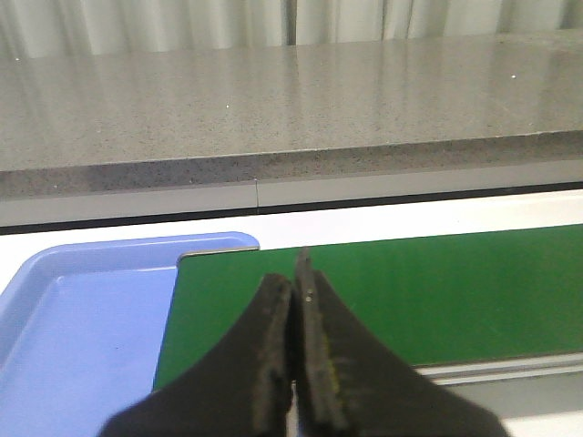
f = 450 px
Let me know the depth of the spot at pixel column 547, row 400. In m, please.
I'd say 0.356 metres.

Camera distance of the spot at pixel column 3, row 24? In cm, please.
It's about 104.8 centimetres away.

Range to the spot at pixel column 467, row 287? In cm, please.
Around 38.2 centimetres.

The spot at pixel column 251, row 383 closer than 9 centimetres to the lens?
Yep.

